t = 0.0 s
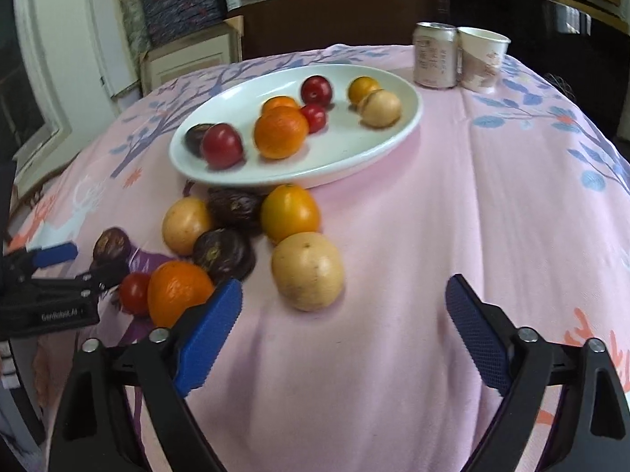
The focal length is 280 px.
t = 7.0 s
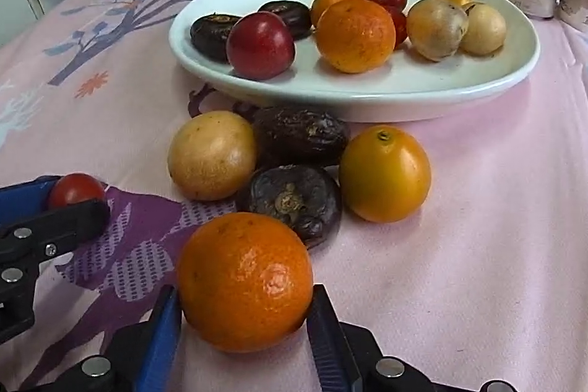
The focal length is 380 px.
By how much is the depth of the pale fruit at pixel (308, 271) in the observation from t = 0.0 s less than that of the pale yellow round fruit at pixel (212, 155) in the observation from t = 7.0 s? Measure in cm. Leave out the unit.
3.4
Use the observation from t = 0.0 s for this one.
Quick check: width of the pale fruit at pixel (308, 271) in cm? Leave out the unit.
3.6
